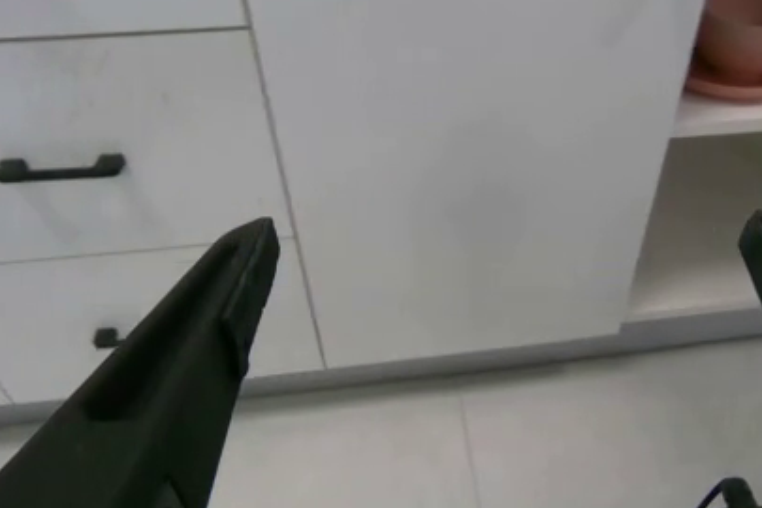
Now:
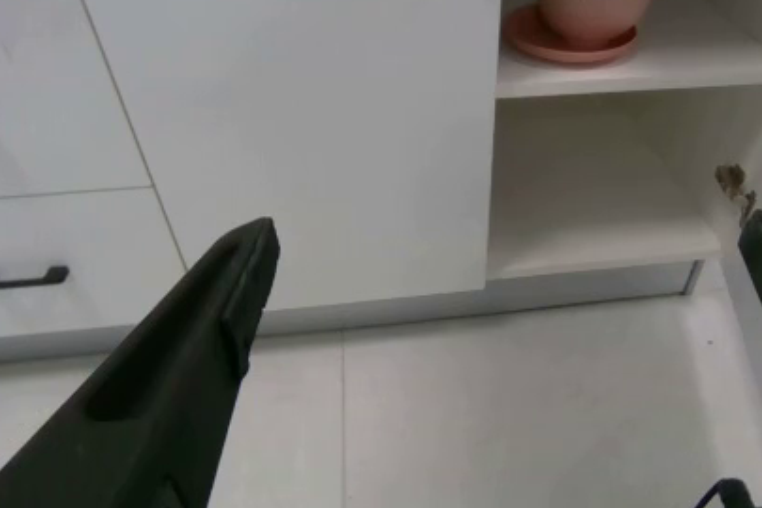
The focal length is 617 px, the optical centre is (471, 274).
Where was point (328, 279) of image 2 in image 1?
[462, 328]
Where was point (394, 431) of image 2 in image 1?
[533, 489]
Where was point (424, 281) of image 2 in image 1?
[560, 327]
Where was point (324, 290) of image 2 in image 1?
[457, 339]
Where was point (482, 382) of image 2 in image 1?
[616, 432]
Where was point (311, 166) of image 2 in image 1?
[466, 213]
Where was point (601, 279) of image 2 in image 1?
[726, 317]
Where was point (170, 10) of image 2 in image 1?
[346, 52]
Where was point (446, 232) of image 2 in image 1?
[592, 278]
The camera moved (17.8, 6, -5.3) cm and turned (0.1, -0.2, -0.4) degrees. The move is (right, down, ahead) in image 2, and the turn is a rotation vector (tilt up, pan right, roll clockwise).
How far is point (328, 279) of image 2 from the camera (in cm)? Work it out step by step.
In image 1: (462, 328)
Lens distortion: small
With the camera's turn undone = (462, 328) rotated by (-0.1, 0.2, 0.4) degrees = (464, 329)
Parallax in x = 464 − 328 = 136 px
Pixels from centre = 464 − 471 = -7 px
Depth = (focal length × move right − pixels from centre × move ahead) ÷ parallax = (617 × 17.8 − (-7) × (-5.3)) ÷ 136 = (10982.6 − 37.1) ÷ 136 = 10945.5 ÷ 136 = 80.5 cm
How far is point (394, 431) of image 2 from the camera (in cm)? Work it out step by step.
In image 1: (533, 489)
Lens distortion: small
With the camera's turn undone = (533, 489) rotated by (-0.1, 0.2, 0.4) degrees = (534, 491)
Parallax in x = 534 − 394 = 140 px
Pixels from centre = 534 − 471 = 63 px
Depth = (focal length × move right − pixels from centre × move ahead) ÷ parallax = (617 × 17.8 − 63 × (-5.3)) ÷ 140 = (10982.6 − (-333.9)) ÷ 140 = 11316.5 ÷ 140 = 80.8 cm
